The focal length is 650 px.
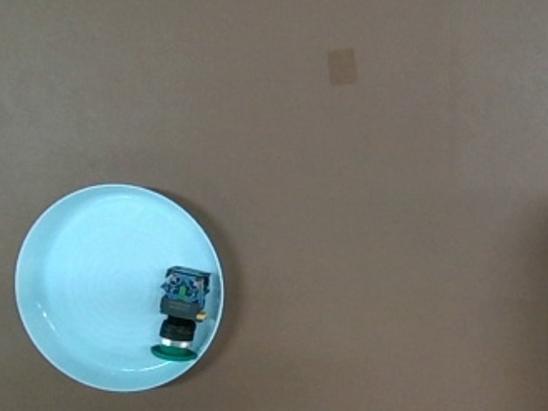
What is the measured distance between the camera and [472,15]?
1.776 feet

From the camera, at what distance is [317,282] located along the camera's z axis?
0.573m

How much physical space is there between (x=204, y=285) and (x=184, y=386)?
0.339 feet

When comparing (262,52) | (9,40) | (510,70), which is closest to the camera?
(510,70)

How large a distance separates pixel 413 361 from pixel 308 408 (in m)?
0.105

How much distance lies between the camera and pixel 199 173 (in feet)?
1.925

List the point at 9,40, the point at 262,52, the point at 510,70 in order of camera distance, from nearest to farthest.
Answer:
the point at 510,70
the point at 262,52
the point at 9,40

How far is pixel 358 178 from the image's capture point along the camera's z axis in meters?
0.563

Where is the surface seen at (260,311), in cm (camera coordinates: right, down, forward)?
(-1.1, 9.6, 58.3)

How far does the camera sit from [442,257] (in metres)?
0.554

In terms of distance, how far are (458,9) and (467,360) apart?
1.004ft

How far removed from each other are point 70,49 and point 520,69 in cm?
39.1

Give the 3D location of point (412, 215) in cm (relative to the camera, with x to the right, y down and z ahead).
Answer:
(12.1, 0.9, 55.6)

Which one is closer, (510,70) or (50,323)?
(510,70)

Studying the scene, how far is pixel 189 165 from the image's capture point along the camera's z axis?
588mm

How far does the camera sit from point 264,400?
58.6 cm

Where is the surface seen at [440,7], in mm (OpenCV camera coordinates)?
(142, -169, 545)

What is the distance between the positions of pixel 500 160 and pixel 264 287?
0.775 ft

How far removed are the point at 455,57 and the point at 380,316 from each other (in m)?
0.235

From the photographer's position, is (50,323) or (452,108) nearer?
(452,108)

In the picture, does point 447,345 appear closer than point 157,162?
Yes

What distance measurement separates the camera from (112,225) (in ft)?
1.967

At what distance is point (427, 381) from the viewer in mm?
560
